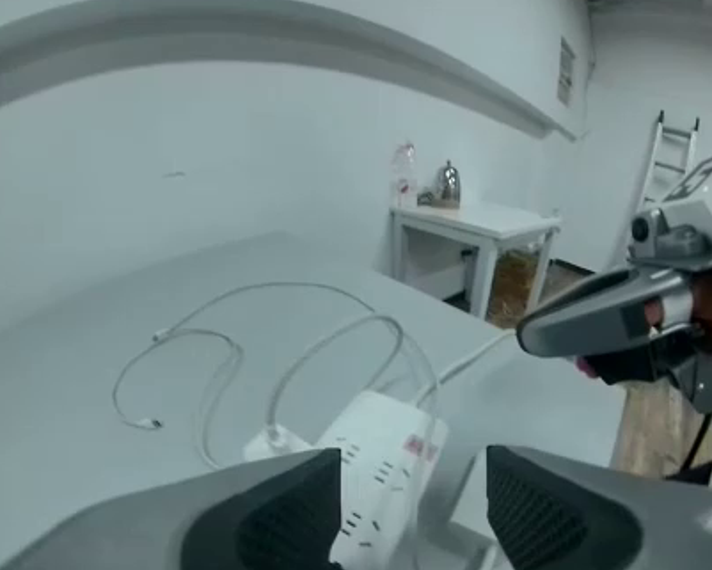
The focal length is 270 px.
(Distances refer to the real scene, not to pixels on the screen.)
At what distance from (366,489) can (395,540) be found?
4.0 centimetres

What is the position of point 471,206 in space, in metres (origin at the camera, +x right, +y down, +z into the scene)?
(0.633, -0.460, 1.408)

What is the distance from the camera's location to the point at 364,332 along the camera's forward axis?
38.1 cm

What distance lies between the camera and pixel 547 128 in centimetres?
198.6

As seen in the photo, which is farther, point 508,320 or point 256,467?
point 508,320

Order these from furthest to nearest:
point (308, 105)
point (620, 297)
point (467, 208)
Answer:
point (467, 208) > point (308, 105) > point (620, 297)

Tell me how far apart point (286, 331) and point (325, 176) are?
86.7 centimetres

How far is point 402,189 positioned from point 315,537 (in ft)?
4.497

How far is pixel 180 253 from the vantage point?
875 mm

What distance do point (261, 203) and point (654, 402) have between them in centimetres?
220.0

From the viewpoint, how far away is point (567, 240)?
2552 millimetres

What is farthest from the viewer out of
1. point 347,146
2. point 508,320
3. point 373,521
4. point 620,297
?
point 508,320

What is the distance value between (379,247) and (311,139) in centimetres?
60.1

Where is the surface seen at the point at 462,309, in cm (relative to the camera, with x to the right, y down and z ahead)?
(78.0, 17.4, 185.5)

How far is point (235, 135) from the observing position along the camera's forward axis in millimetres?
864

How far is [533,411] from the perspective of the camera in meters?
0.219

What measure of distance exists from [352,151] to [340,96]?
23.0cm

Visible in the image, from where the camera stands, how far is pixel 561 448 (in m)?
0.173

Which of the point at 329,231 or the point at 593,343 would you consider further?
the point at 329,231

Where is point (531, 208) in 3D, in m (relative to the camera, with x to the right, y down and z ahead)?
(1.693, -0.817, 2.271)

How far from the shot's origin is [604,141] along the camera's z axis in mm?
1978

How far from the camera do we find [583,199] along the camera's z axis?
7.564ft

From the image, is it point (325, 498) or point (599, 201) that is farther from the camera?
point (599, 201)
